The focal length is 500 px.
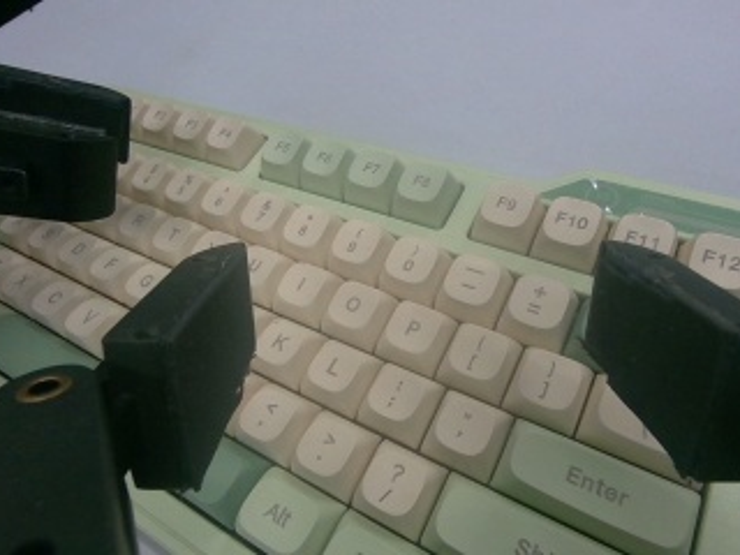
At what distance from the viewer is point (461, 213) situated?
160mm

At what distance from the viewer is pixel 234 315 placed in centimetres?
8.0

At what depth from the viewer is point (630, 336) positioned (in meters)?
0.08

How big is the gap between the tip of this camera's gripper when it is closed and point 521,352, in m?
0.03

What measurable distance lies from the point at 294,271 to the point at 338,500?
0.07 metres

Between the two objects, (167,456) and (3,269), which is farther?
(3,269)

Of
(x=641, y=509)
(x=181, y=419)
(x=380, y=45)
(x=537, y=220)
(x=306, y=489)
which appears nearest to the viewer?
(x=181, y=419)

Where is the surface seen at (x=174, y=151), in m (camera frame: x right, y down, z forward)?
(-0.081, -0.052, 0.211)

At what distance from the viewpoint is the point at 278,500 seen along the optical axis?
0.12 meters

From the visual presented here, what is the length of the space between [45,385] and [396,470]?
0.08 metres

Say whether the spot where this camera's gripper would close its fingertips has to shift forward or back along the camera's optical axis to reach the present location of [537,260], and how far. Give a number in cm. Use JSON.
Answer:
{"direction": "forward", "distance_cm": 3.2}

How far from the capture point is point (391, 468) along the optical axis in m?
0.12

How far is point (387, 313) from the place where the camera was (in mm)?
142

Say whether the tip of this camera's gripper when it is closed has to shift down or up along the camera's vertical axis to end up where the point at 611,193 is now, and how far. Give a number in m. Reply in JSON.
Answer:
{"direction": "up", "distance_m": 0.032}

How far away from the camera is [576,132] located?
0.21 meters

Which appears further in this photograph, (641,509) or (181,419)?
(641,509)

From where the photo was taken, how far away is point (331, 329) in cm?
14.5

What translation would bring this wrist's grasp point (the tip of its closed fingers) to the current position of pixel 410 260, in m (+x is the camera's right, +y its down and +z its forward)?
(-0.001, -0.011, 0.034)

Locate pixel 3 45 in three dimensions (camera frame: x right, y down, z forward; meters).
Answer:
(-0.274, -0.174, 0.381)

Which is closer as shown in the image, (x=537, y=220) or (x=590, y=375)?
(x=590, y=375)

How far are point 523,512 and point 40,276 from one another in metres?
0.17

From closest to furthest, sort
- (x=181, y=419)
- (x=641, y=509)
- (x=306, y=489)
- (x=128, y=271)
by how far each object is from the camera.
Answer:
(x=181, y=419), (x=641, y=509), (x=306, y=489), (x=128, y=271)

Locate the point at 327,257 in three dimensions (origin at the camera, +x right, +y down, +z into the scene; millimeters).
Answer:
(-13, -6, 158)

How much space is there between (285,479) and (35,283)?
4.73 inches

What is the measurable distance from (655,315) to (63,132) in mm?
132

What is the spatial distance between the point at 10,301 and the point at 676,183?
24.7 centimetres

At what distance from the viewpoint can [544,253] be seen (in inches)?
5.57
